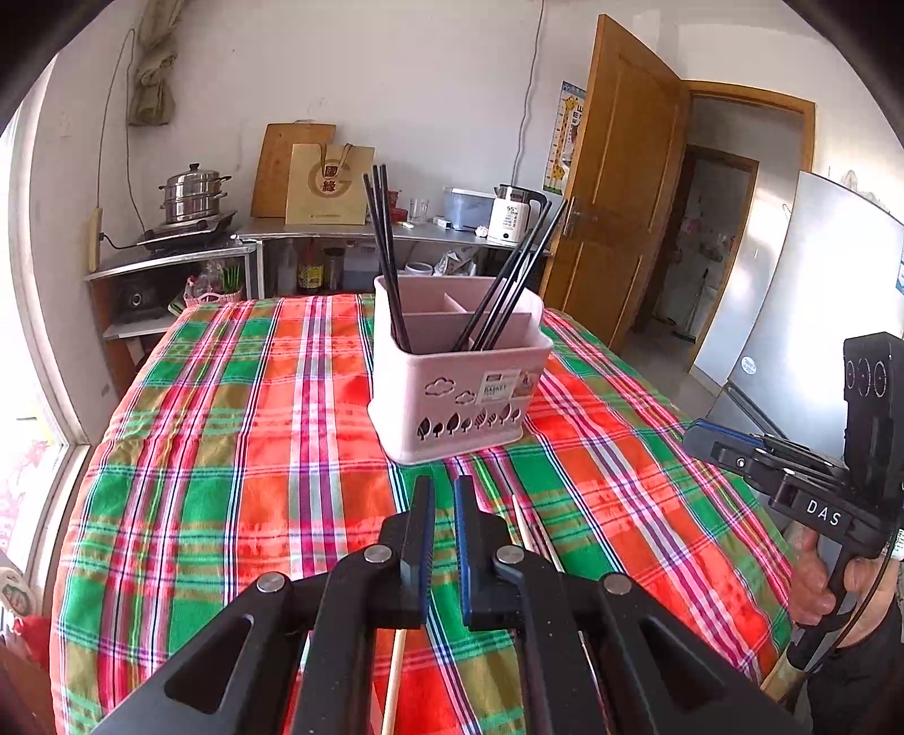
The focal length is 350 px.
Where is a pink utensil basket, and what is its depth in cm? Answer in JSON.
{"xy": [438, 404], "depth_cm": 28.1}
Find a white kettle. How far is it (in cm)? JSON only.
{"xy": [509, 217], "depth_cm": 115.8}
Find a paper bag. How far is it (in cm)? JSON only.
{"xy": [325, 174], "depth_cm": 100.7}
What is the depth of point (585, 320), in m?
1.631
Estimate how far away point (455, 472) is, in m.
0.302
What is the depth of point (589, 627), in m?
0.062
